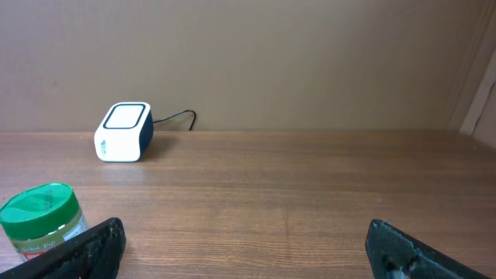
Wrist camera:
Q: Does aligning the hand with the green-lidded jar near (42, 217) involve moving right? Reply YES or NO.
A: NO
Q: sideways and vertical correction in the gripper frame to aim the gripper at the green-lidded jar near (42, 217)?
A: left 20.5 centimeters, then down 10.4 centimeters
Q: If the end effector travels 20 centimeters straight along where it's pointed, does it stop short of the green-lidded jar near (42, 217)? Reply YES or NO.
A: NO
